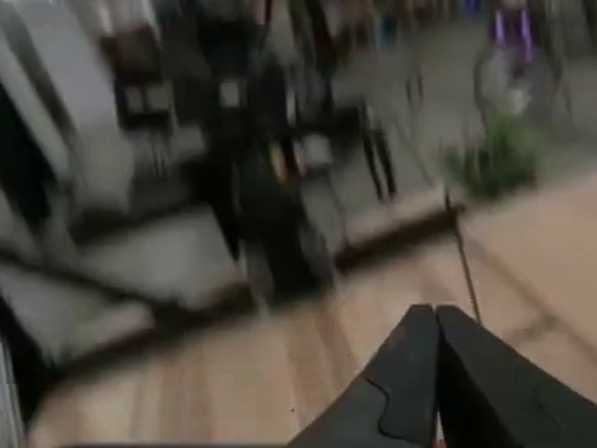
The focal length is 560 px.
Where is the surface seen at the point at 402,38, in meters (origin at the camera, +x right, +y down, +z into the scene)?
(0.792, -1.406, 4.209)

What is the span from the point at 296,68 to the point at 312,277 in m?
0.334

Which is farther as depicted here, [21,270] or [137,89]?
[21,270]

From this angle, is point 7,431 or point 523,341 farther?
point 7,431

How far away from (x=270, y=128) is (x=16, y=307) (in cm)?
46.5

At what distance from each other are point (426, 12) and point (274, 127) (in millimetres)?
4026

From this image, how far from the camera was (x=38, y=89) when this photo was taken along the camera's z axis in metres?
3.774

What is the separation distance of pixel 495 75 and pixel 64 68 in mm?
2820

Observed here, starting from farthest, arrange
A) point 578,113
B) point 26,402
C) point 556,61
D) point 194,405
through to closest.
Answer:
point 556,61 → point 578,113 → point 26,402 → point 194,405

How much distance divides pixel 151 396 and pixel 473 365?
676 millimetres

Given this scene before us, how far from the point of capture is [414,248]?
0.797 m

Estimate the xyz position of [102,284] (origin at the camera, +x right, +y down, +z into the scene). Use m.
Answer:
(-0.251, 0.079, 0.775)

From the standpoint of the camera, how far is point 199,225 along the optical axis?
1306mm

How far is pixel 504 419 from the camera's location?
0.061 meters

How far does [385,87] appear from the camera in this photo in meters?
3.976

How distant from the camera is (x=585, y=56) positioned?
404.9cm

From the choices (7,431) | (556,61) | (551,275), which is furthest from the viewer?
(556,61)

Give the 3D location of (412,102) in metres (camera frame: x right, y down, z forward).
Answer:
(0.776, -0.819, 3.741)

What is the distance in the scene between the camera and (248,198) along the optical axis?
0.743 metres

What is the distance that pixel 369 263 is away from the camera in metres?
0.803

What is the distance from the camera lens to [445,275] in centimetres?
70.1

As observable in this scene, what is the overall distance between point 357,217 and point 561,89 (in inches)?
129.47
